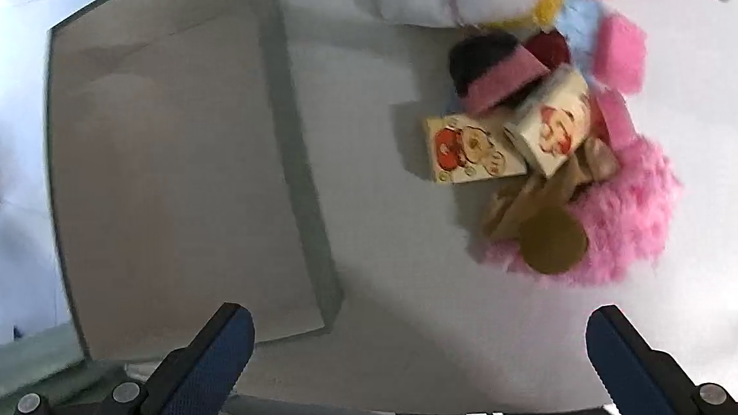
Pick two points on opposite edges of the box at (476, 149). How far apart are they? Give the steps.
True size ≈ 4.8 cm
Edges: (472, 117), (480, 179)
Size in the image = √((480 - 472)² + (179 - 117)²) = 63 px
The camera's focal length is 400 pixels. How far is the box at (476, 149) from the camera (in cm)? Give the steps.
Depth = focal length × true size / size in the image = 400 × 4.8 / 63 = 30.5 cm
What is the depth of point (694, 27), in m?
0.35
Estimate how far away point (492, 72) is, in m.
0.28
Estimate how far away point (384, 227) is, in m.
0.32
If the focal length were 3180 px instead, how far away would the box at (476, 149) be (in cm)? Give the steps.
Depth = focal length × true size / size in the image = 3180 × 4.8 / 63 = 242.3 cm
